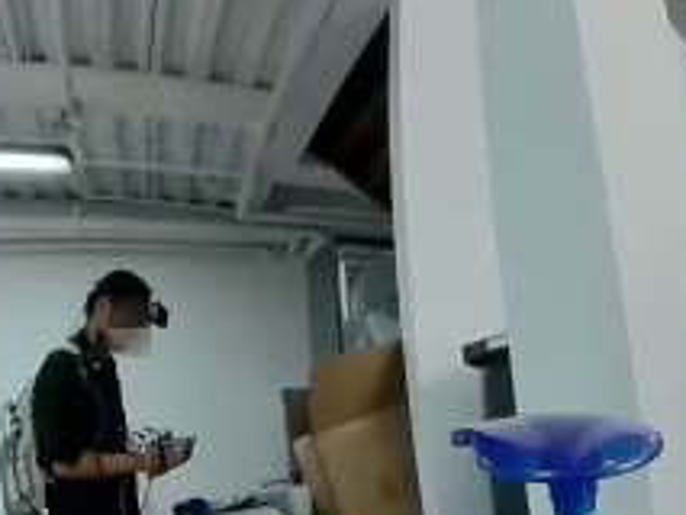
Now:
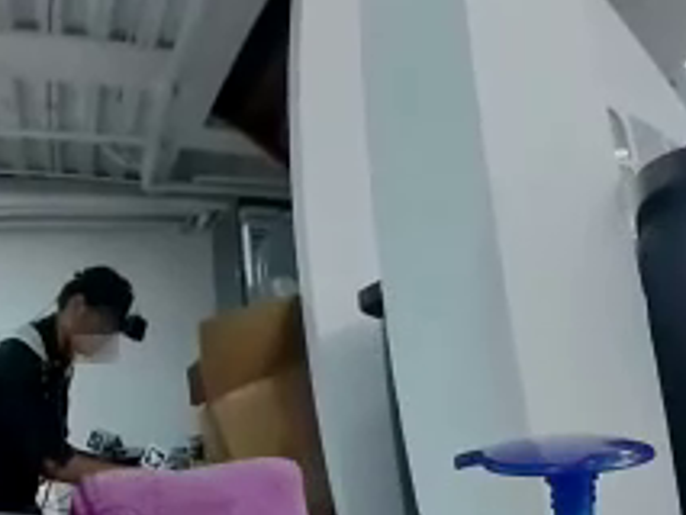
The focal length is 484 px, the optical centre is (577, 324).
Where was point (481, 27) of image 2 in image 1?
[610, 155]
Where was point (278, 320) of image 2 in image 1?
[383, 363]
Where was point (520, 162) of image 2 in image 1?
[646, 283]
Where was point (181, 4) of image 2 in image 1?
[279, 50]
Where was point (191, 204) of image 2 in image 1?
[283, 233]
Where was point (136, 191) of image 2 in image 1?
[231, 219]
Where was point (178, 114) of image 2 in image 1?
[274, 151]
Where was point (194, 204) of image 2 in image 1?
[286, 233]
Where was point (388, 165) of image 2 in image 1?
[520, 270]
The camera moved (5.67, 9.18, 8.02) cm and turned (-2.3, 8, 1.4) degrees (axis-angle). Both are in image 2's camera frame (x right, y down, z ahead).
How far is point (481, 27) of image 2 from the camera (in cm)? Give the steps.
Same point in image 1: (610, 155)
Lens distortion: too large to triangulate
Estimated depth ≈ 45.4 cm
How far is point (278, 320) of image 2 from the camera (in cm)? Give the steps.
Same point in image 1: (383, 363)
Lens distortion: too large to triangulate
Estimated depth ≈ 125.4 cm
